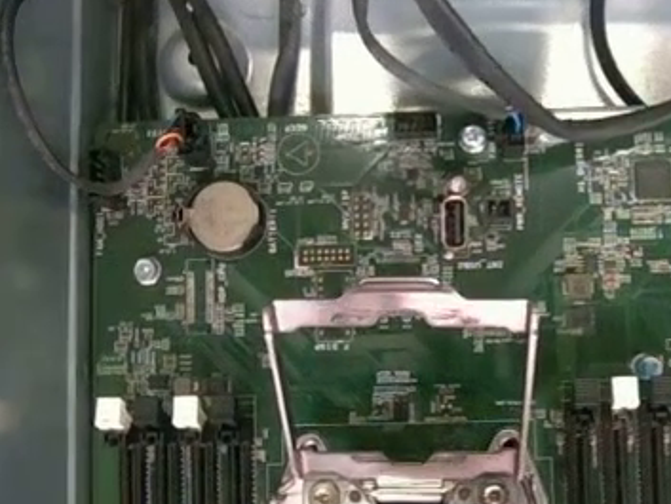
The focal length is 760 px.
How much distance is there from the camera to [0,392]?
0.186 metres

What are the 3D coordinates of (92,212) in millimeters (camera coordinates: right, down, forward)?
(-70, -11, 231)

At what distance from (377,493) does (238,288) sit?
70 mm

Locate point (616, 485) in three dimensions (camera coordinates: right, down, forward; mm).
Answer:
(77, 64, 194)

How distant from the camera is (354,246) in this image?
0.218m

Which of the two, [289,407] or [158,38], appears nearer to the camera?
[289,407]

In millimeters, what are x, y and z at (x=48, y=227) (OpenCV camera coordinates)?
(-75, -6, 212)

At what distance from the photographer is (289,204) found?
22.3 cm

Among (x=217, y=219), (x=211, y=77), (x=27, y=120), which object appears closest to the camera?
(x=27, y=120)

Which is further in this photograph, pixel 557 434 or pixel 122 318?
pixel 122 318

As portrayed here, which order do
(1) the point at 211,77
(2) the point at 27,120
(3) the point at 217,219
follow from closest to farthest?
(2) the point at 27,120 < (3) the point at 217,219 < (1) the point at 211,77

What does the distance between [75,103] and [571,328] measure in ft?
0.505

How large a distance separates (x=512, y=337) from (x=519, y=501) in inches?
1.77

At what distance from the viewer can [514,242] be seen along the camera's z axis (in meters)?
0.212

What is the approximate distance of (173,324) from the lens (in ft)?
0.730

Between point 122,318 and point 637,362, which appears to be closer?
point 637,362

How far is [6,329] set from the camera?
191mm

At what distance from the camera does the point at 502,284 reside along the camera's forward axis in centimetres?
21.0

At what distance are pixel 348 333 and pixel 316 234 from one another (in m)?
0.030

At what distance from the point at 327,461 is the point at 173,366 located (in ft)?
0.171

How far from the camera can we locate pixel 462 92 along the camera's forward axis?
23.5cm

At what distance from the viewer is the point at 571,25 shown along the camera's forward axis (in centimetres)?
23.2

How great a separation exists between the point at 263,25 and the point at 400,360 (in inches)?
4.62
